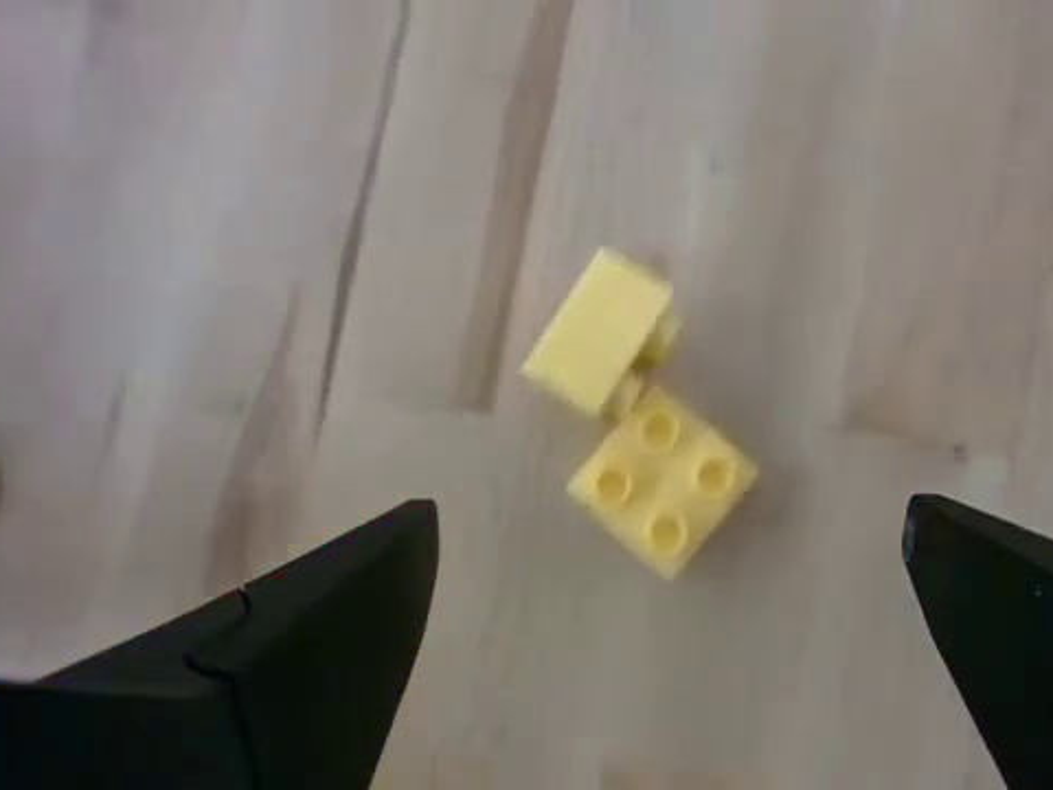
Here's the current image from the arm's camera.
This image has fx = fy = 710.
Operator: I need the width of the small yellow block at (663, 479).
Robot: 3.1 centimetres
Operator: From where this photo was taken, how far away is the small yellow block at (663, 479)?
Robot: 16.0 centimetres
